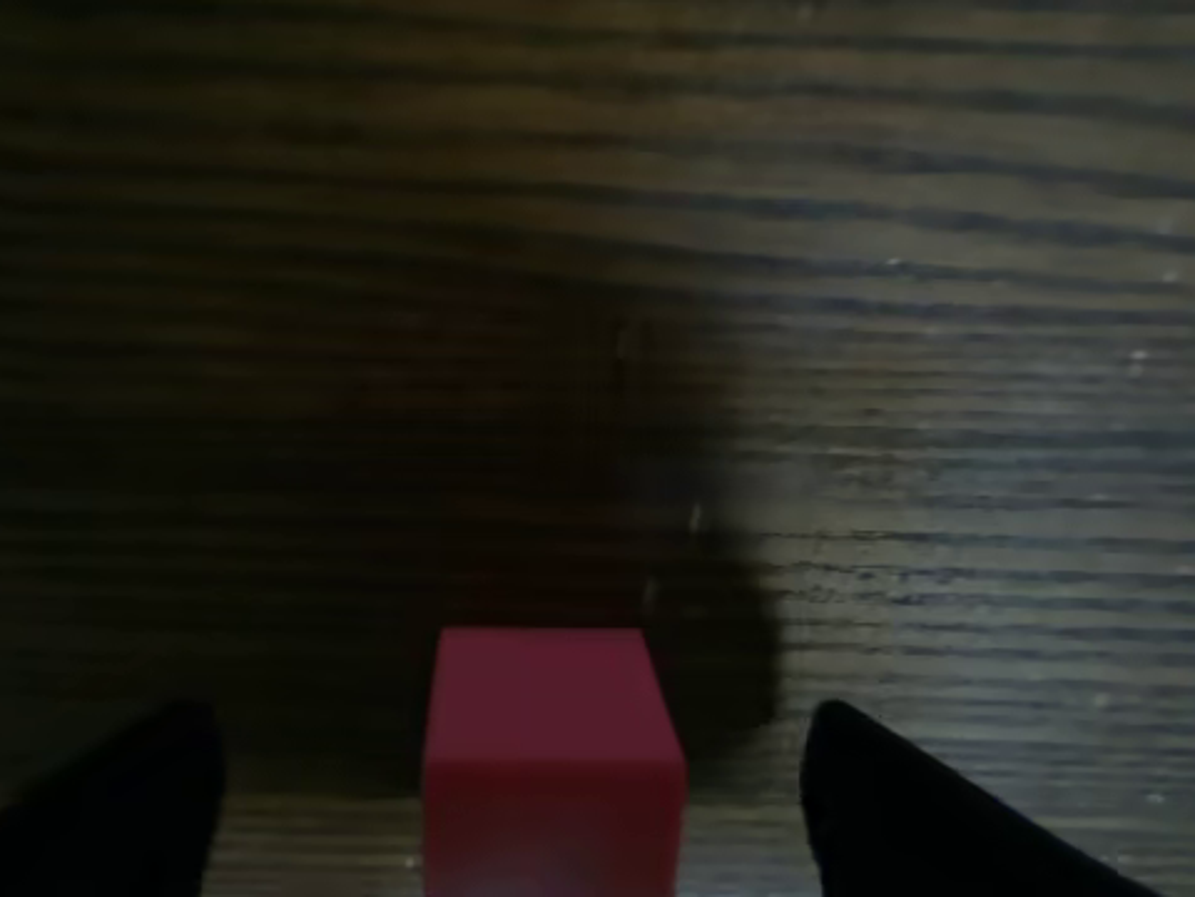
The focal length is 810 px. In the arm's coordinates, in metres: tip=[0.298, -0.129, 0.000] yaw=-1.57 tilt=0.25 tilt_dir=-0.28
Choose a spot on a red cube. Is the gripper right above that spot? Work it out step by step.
Red cube: pixel (556, 763)
Spot straight below the gripper: (504, 749)
Gap right in the image ≈ 0.004 m
Gap up in the image ≈ 0.009 m
Image right, in the arm's axes = (cos(yaw), sin(yaw)) = (cos(-1.57), sin(-1.57)) = (0.001, -1.000)
Image up, in the arm's axes = (-sin(yaw), cos(yaw)) = (1.000, 0.001)
Move = gap right × image right + gap up × image up = 0.004 × (0.001, -1.000) + 0.009 × (1.000, 0.001) = (0.009, -0.004) m
New position = tip + move = (0.298, -0.129) + (0.009, -0.004) = (0.307, -0.133) m
Distance to move = √(0.009² + (-0.004)²) = 0.010 m
Lined up (within 0.02 m)? 0.010 < 0.02, so yes
